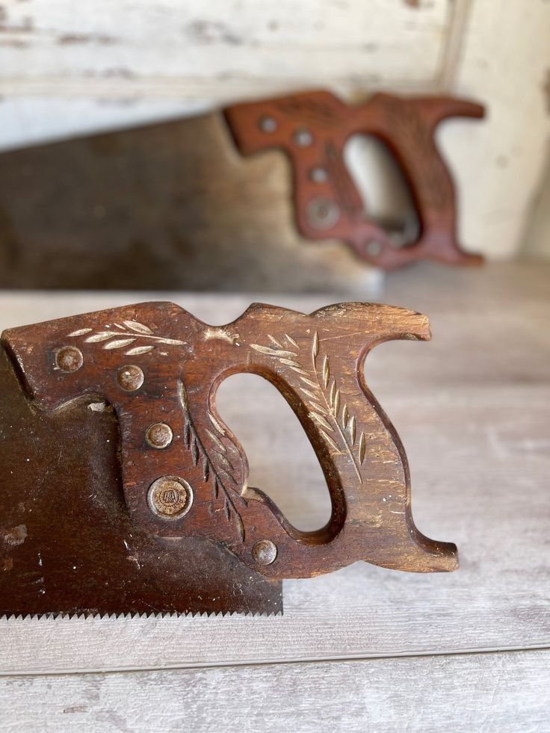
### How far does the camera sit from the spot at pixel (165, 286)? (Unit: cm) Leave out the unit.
84.1

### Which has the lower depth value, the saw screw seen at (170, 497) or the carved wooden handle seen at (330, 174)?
saw screw

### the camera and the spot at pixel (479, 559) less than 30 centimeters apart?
No

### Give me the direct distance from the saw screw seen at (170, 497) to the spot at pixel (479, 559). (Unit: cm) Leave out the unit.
18.2

